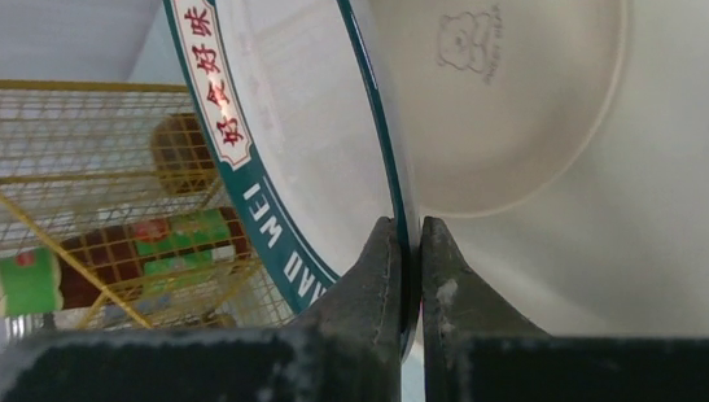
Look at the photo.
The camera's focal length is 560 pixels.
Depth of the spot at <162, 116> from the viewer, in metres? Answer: 0.447 meters.
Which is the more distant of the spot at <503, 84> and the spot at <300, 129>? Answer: The spot at <503, 84>.
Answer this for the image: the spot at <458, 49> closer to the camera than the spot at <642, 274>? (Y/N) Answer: N.
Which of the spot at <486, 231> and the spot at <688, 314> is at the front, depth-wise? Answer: The spot at <688, 314>.
